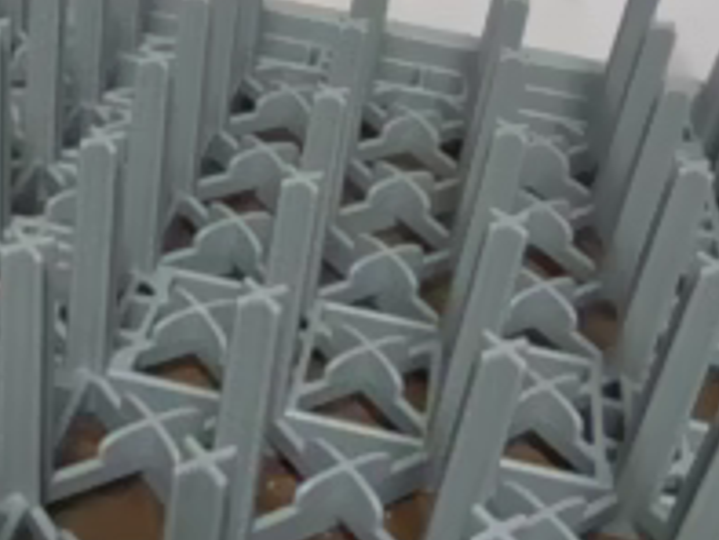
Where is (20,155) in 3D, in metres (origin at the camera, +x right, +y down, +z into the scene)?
(-0.128, -0.043, 0.436)

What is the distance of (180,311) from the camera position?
357 millimetres

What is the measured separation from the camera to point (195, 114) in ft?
1.472

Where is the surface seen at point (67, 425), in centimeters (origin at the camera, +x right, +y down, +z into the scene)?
(-8.0, 4.2, 32.1)

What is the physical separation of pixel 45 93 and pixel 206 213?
8.3 cm

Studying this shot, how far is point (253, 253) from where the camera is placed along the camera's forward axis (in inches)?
15.68

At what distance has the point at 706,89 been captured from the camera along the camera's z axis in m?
0.540

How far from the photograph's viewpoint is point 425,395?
0.369m

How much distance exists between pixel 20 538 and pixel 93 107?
224mm

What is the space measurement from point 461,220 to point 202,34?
114 millimetres

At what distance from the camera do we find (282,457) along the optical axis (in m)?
0.341

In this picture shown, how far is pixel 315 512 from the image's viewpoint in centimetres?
31.5

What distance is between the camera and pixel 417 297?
0.399 meters

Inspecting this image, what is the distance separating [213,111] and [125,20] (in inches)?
3.14

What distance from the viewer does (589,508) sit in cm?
33.4

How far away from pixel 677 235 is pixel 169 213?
6.58 inches

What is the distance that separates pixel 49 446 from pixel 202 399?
53 mm

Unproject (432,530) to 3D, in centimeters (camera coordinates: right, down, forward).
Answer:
(1.6, 6.1, 28.7)
